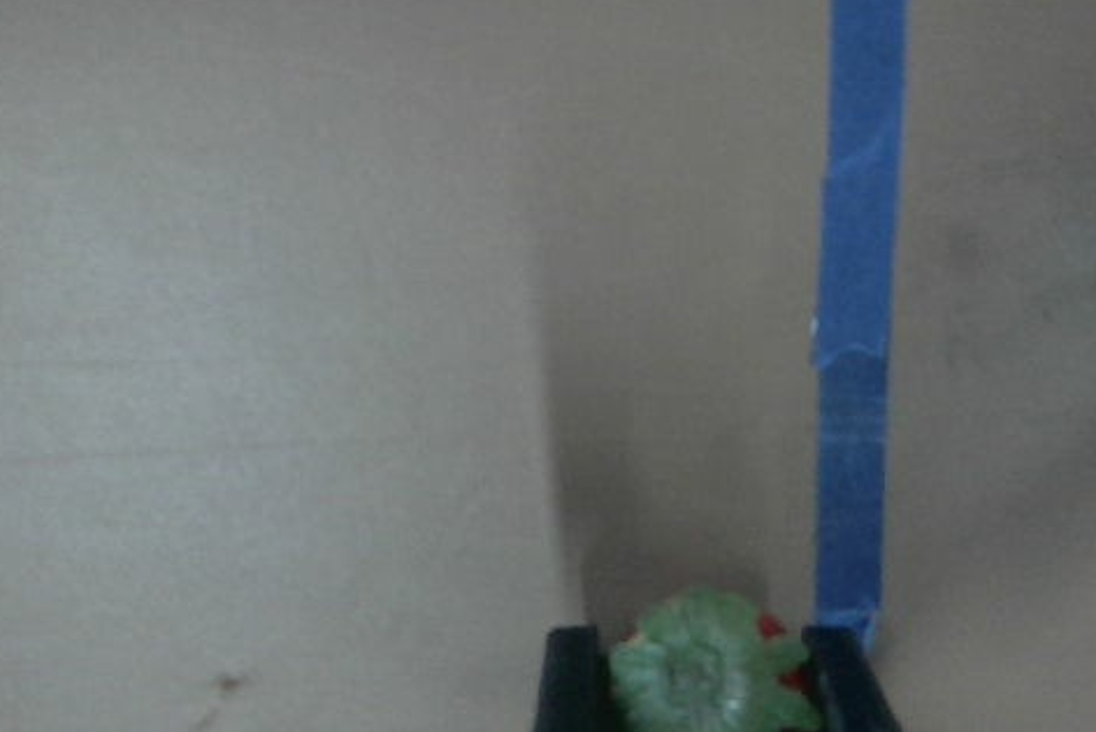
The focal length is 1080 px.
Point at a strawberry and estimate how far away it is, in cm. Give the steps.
Pixel: (716, 712)
Opposite edges: (616, 718), (820, 726)
Span in the image = √((820 - 616)² + (726 - 718)²) = 204 px
True span ≈ 2.7 cm
Depth = focal length × true span / span in the image = 1080 × 2.7 / 204 = 14.3 cm
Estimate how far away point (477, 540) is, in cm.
15.7
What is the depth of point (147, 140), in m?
0.141
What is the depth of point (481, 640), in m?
0.161
